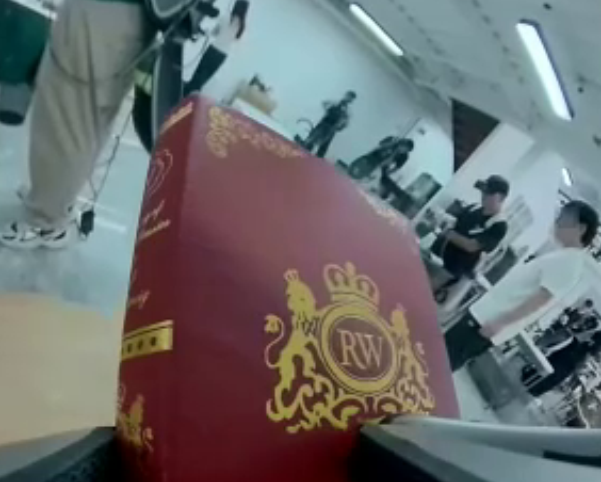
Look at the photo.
Pick the farther one: the surface at (254,207) or the red book located at (265,434). Answer in JSON.
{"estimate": "surface at (254,207)"}

What is the distance between the camera and the surface at (463,331)? Use cm. Answer in JSON.
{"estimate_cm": 184.6}

What's the additional depth of the surface at (371,1) compared with the surface at (290,303)? Use cm. Answer in JSON.
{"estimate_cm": 395.7}

How far back from the lens is the surface at (209,346)? Use cm. Answer in JSON.
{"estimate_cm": 8.3}

